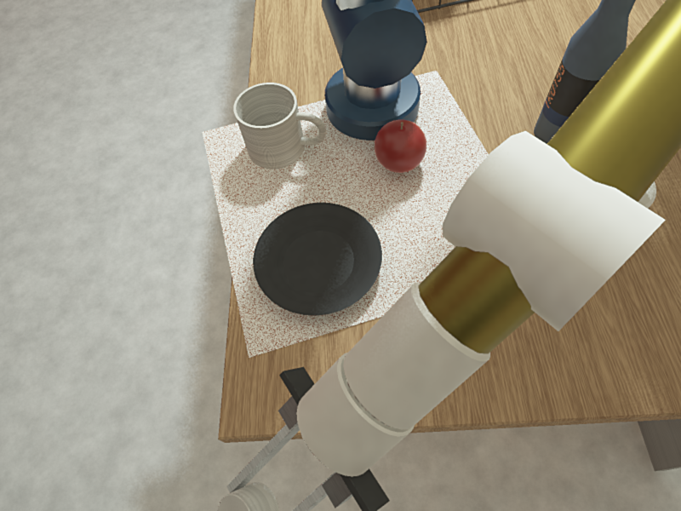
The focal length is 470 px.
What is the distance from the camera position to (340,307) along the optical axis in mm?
517

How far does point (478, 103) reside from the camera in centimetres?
68.4

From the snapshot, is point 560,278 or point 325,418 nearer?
point 560,278

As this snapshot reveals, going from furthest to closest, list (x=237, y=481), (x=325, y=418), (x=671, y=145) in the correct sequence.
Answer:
1. (x=237, y=481)
2. (x=325, y=418)
3. (x=671, y=145)

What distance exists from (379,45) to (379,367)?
0.407 meters

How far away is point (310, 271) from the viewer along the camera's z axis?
0.558 m

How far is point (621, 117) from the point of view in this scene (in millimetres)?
234

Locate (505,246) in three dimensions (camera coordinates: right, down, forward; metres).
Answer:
(0.081, -0.004, 0.230)

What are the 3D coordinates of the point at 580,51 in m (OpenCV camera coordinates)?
(0.265, -0.226, 0.517)

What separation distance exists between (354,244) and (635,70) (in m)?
0.363

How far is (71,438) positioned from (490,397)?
1.051 meters

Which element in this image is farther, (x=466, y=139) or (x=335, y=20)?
(x=466, y=139)

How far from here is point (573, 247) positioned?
212mm

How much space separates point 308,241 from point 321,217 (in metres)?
0.035

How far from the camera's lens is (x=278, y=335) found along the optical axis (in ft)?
1.723

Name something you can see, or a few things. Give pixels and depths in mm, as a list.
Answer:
- mug (279, 136): 597 mm
- plate (317, 259): 566 mm

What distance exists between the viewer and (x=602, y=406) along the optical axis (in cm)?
46.7

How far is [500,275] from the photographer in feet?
0.776
